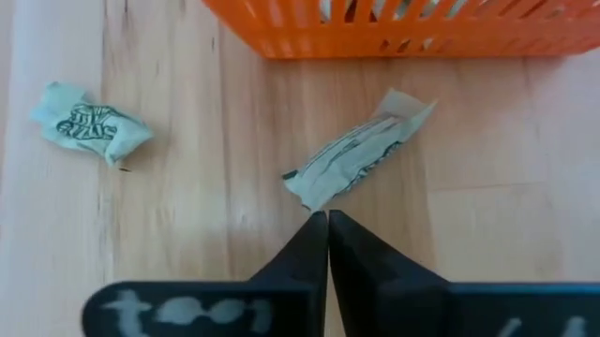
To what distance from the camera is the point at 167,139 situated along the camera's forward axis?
4.94 inches

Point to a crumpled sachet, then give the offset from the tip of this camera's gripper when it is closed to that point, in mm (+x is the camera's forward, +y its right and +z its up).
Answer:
(361, 160), offset (5, 12, 23)

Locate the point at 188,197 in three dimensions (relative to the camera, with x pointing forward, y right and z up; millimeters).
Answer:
(121, -45, -11)

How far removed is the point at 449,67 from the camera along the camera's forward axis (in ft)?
0.394

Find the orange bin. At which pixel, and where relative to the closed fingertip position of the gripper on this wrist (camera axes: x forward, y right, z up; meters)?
[562, 37], offset (-0.013, 0.074, 0.062)

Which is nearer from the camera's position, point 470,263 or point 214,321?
point 214,321

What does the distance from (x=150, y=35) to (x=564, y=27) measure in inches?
6.02

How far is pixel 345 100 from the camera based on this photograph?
0.122m

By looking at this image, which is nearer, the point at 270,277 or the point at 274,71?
the point at 270,277

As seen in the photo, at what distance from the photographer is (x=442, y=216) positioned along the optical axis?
11.2 centimetres

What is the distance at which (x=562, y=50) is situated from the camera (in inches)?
4.25

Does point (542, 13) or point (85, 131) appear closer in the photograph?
point (542, 13)

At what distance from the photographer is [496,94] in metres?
0.117

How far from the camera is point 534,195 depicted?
0.111 m

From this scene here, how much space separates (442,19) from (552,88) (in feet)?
0.214

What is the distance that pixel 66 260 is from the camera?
0.121 m

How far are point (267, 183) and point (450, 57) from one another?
0.089 meters

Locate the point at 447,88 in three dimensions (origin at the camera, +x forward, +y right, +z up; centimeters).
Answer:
(11.9, 5.7, 3.3)

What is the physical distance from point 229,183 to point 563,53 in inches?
5.34
